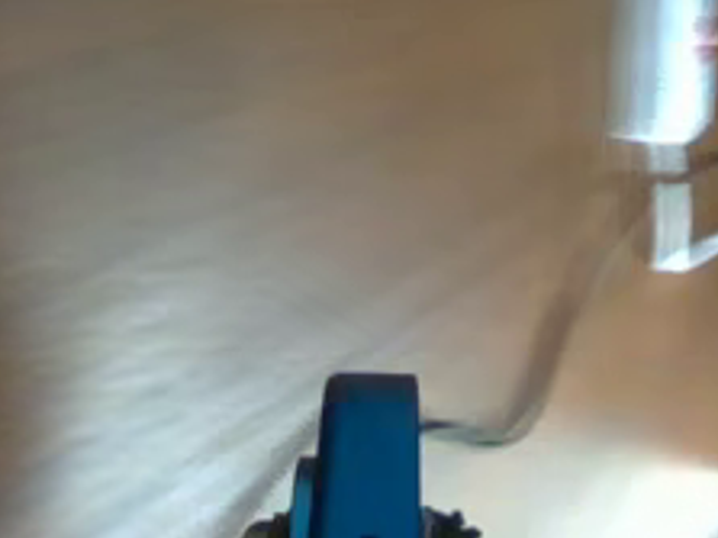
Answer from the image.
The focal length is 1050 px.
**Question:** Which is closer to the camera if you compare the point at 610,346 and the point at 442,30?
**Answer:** The point at 442,30

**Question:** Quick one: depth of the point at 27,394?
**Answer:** 23.3cm

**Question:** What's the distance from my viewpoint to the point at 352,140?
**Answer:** 32.3cm

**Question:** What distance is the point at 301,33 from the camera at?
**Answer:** 29.2cm

